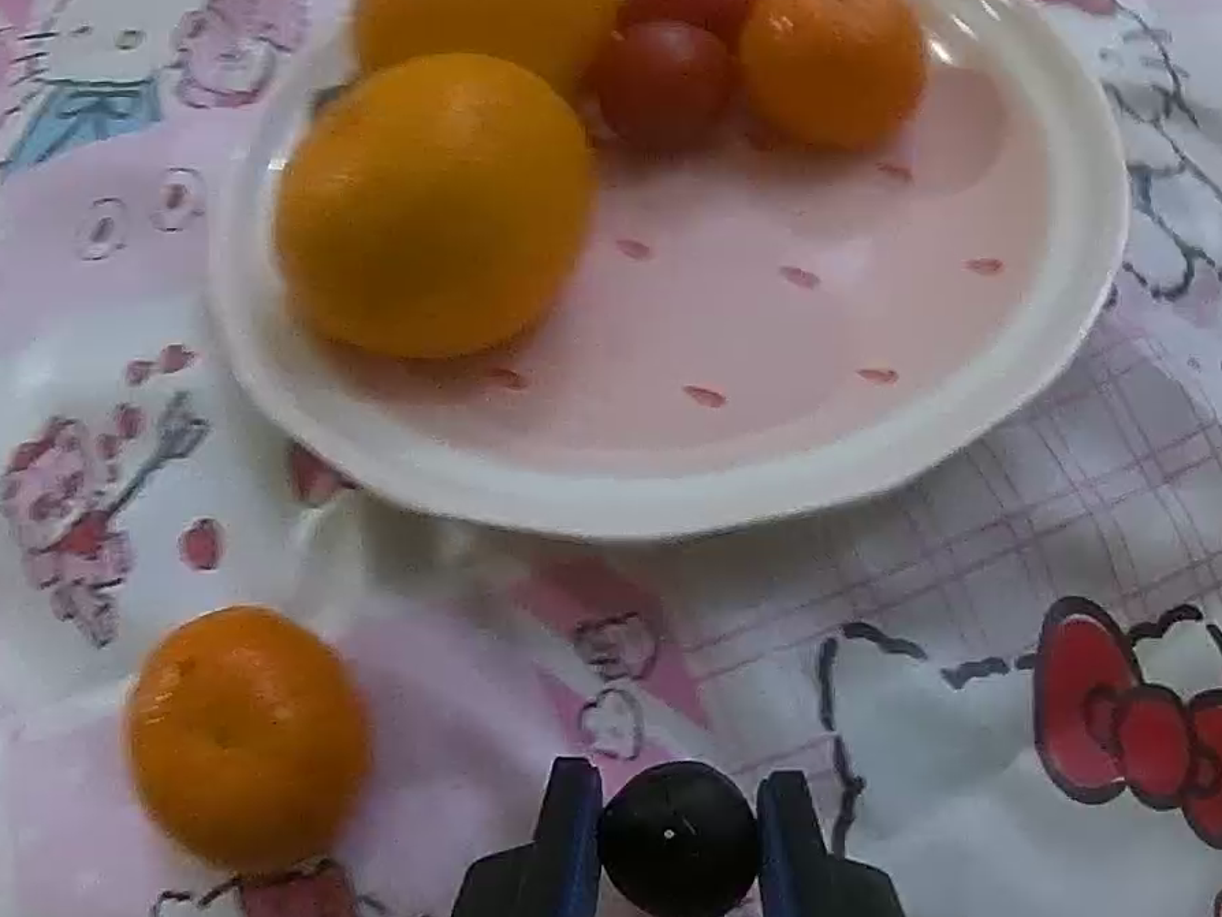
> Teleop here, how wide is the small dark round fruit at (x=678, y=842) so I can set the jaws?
2.4 centimeters
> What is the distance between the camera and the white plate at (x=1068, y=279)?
13.8 centimeters
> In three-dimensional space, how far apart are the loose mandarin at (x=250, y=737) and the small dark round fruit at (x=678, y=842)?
6.4 centimeters
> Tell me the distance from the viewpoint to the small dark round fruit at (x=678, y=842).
11.1 centimeters
